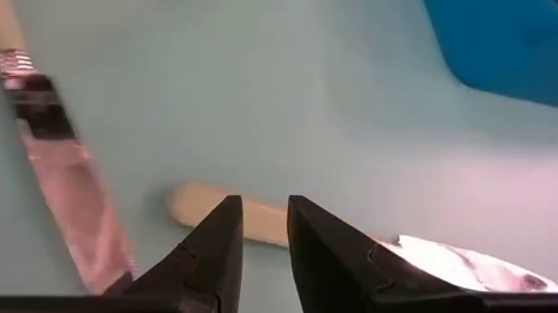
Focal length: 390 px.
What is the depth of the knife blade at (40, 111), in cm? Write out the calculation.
True size ≈ 1.7 cm
Edges: (18, 121), (61, 102)
Size in pixels = √((61 - 18)² + (121 - 102)²) = 47 px
Depth = focal length × true size / size in pixels = 390 × 1.7 / 47 = 14.1 cm
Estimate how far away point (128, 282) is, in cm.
13.1
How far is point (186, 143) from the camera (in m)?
0.164
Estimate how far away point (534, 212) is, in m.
0.221
